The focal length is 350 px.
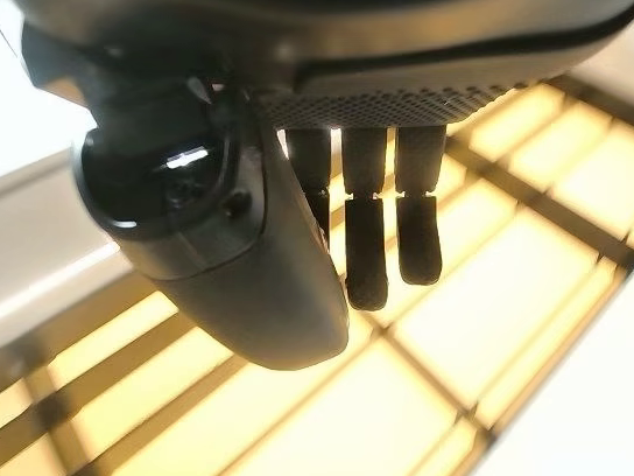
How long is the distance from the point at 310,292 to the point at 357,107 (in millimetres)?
40

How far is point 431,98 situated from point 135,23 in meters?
0.053

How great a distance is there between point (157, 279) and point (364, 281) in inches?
3.54

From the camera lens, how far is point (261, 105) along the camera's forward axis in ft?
0.209

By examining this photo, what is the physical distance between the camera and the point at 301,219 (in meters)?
0.069

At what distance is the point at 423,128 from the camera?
0.124m

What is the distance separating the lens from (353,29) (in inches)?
1.88

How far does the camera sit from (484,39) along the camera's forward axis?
5.1 cm

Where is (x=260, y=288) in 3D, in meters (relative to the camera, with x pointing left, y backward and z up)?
(0.010, -0.065, -0.010)

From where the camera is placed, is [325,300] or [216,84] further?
[325,300]

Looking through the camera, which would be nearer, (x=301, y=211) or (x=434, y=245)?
(x=301, y=211)

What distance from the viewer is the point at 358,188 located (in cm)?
14.1

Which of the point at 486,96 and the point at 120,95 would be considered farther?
the point at 486,96

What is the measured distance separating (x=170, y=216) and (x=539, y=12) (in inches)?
2.20

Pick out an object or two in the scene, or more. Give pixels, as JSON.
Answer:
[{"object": "yellow-lit window grid", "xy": [305, 442]}]

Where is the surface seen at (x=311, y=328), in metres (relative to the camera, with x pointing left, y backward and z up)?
(0.001, -0.084, -0.022)

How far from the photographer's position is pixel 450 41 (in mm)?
51

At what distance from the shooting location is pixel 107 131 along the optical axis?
0.172 ft
